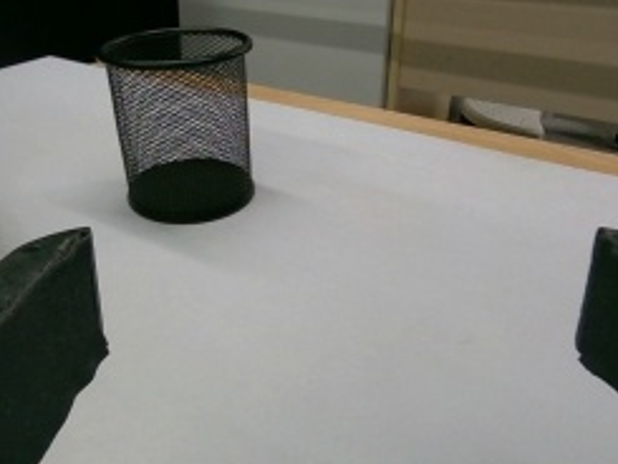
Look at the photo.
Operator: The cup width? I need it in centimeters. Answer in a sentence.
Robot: The real width of the cup is roughly 7.7cm.
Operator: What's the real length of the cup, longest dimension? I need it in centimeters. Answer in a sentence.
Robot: The overall length of the cup works out to 12.7cm.
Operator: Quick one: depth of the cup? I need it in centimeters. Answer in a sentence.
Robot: From the lens, the cup is about 28.8cm away.
